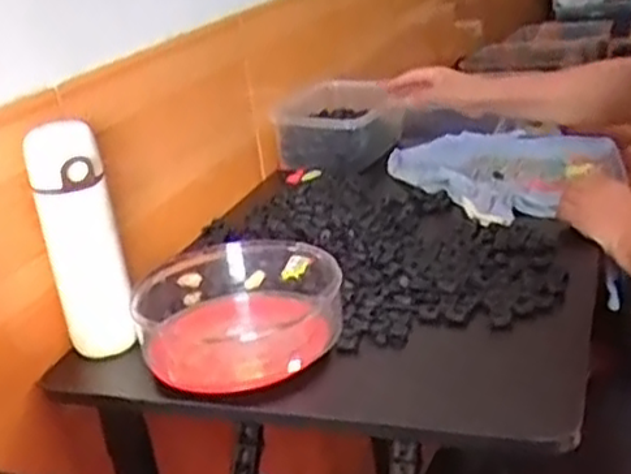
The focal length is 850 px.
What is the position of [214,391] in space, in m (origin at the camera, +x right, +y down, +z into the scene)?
(-0.091, 0.138, 0.758)

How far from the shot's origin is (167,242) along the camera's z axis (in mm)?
1421

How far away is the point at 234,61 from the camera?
122.0cm

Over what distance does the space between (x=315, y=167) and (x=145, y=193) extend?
28.4cm

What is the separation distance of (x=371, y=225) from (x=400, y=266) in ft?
0.333

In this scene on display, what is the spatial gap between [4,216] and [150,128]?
1.628 ft

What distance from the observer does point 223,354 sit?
32.01 inches

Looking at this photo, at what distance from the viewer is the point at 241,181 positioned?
4.505ft

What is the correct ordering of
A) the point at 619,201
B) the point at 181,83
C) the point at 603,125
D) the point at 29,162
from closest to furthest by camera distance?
the point at 29,162
the point at 619,201
the point at 181,83
the point at 603,125

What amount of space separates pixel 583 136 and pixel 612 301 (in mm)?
394

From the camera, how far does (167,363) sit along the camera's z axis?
776mm

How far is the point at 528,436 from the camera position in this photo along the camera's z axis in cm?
65.7

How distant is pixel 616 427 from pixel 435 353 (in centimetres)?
31.3

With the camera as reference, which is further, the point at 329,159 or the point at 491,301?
the point at 329,159

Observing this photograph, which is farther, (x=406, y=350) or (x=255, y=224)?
(x=255, y=224)

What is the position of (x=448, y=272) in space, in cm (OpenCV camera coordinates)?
(14.5, 3.9, 93.0)

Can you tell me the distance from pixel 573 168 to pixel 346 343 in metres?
0.561

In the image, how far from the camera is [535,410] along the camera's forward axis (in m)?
0.672

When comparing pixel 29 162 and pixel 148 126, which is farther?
pixel 148 126

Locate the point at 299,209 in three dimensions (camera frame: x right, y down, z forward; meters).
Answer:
(-0.020, -0.035, 1.061)

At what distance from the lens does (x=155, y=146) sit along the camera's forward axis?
4.263 ft

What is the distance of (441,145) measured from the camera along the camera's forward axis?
1.423 metres

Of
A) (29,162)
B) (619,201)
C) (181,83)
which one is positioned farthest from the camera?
(181,83)
